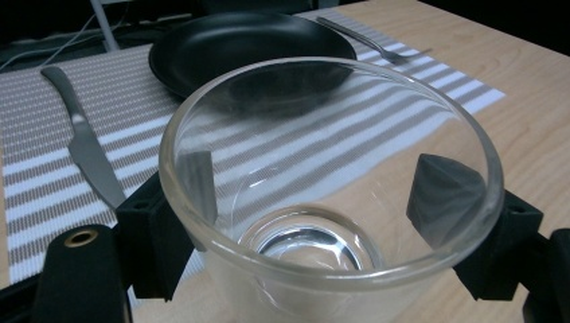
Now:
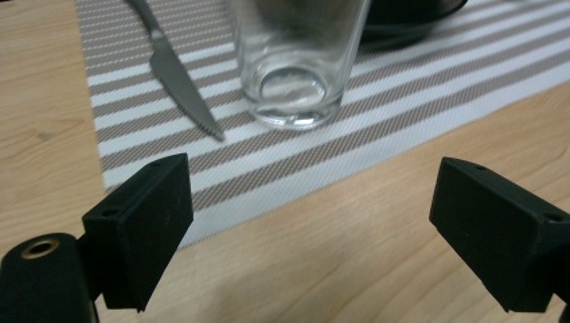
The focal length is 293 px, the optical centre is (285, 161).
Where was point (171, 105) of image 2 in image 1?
[87, 189]
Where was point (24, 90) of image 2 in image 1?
out of view
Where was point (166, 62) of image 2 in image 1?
[84, 146]
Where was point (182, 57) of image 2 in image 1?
[102, 138]
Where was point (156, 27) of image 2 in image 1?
[77, 111]
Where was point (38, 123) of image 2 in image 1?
out of view
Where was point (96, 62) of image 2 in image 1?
[13, 150]
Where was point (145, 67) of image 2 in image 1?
[64, 152]
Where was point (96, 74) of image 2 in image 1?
[12, 163]
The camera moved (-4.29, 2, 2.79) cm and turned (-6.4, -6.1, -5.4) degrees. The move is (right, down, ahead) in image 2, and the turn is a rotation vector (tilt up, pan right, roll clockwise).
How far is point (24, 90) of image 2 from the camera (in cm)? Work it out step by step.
In image 1: out of view, so can't triangulate
Depth by eye ≈ 19.5 cm
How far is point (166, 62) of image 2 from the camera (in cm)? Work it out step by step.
In image 1: (84, 146)
Lens distortion: small
Corrected for the turn = (84, 146) rotated by (6.4, 6.1, 5.4) degrees = (128, 98)
Shift in x = 128 - 166 = -38 px
Pixels from centre = 128 - 285 = -157 px
Depth = (focal length × move right - pixels from centre × move ahead) / shift = (293 × (-4.29) - (-157) × 2.79) / (-38) = (-1256.97 - (-438.03)) / (-38) = -818.94 / (-38) = 21.6 cm
